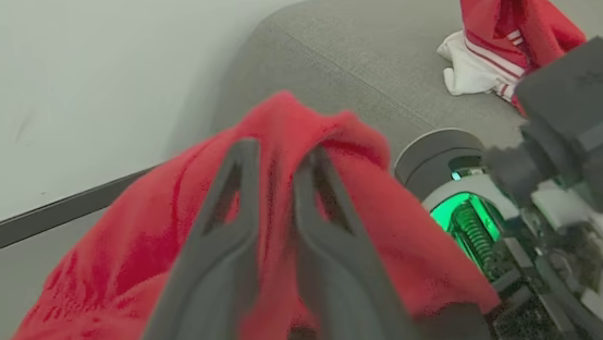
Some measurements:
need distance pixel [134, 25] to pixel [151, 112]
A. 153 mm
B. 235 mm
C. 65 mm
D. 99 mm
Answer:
A.
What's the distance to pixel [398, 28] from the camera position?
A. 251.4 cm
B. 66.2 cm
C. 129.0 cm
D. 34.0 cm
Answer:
B.
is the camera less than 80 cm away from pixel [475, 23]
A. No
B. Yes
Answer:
B.
